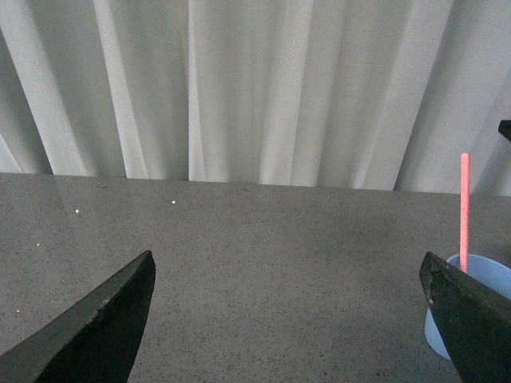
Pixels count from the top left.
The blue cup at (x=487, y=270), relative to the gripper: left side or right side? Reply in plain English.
Relative to my fingers, the blue cup at (x=487, y=270) is on my right.
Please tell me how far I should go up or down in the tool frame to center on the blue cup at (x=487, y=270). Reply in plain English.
Relative to where the jaws point in the wrist view, the blue cup at (x=487, y=270) is 6.8in down.
